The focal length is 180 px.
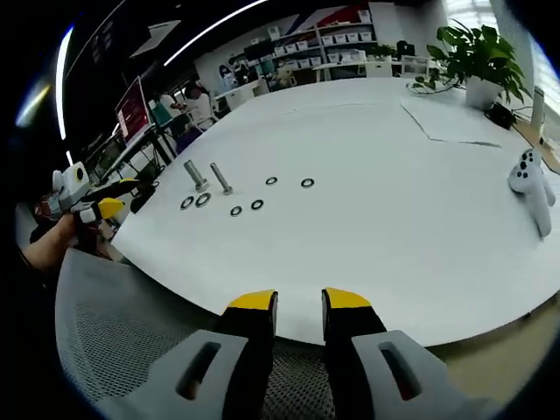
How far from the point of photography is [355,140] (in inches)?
12.42

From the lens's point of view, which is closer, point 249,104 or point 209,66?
point 249,104

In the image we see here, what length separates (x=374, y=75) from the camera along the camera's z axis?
2.101 metres

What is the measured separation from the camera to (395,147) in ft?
0.885

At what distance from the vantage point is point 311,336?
12.6 cm

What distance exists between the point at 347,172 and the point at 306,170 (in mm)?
67

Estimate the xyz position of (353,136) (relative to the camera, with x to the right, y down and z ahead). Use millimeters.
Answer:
(123, -143, 329)

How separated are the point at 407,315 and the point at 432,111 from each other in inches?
20.62

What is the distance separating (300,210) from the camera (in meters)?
0.231

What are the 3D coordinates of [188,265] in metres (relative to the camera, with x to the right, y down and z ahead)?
(-0.141, 0.078, 0.219)

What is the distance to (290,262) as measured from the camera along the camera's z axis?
0.185 m

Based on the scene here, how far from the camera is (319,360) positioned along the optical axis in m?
0.108

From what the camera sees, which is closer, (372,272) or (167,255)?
(372,272)

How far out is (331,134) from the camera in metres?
0.359

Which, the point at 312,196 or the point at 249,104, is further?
the point at 249,104

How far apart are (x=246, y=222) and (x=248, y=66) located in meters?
5.031

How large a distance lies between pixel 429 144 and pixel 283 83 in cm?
479.6

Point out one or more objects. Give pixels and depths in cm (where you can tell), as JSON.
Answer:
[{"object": "bolt", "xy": [194, 175], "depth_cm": 32.9}, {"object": "white controller", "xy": [532, 188]}]
